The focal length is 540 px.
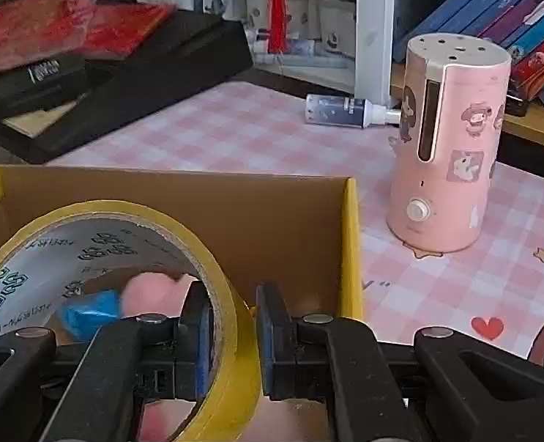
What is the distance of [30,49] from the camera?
2.436ft

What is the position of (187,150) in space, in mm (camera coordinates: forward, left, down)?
(594, 93, -77)

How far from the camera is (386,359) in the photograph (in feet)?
0.301

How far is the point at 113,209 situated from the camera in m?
0.138

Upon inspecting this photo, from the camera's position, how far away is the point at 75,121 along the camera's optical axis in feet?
2.046

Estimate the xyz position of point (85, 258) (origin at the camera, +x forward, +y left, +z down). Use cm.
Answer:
(15.1, 5.3, 1.1)

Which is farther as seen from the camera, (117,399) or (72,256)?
(72,256)

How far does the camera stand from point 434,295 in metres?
0.406

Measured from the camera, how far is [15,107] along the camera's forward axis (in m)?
0.634

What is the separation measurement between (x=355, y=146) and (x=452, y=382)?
0.531m

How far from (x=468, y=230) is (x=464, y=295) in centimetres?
6.2

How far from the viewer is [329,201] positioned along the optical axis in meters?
0.324

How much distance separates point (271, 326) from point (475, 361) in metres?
0.039

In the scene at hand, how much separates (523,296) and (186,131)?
1.357ft

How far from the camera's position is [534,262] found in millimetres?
430

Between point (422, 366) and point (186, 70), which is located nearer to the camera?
point (422, 366)

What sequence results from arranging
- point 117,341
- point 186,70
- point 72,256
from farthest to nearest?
point 186,70 > point 72,256 > point 117,341

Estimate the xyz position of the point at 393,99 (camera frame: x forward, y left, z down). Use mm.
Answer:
(647, -150, -146)

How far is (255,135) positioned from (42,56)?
356 mm

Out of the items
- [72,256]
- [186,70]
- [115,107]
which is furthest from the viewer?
[186,70]

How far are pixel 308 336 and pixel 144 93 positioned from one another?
0.623 metres

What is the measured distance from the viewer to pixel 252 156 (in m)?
0.579
